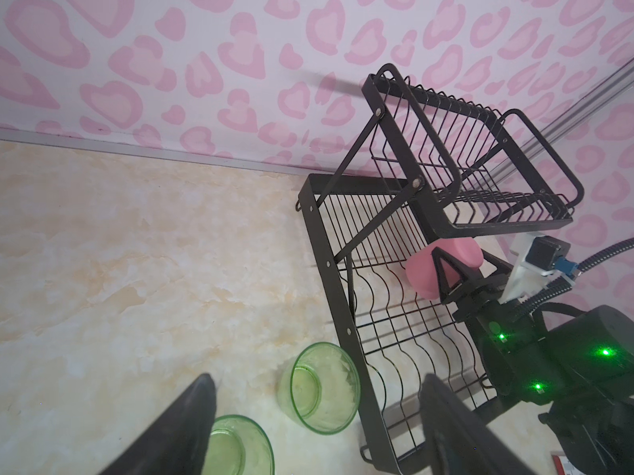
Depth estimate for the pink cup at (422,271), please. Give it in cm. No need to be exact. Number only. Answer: 45
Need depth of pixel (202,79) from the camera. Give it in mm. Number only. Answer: 389
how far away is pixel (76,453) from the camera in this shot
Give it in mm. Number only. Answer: 252
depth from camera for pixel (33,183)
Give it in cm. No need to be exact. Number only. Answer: 34
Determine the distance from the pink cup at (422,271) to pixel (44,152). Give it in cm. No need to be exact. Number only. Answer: 59
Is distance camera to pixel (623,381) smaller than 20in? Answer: Yep.
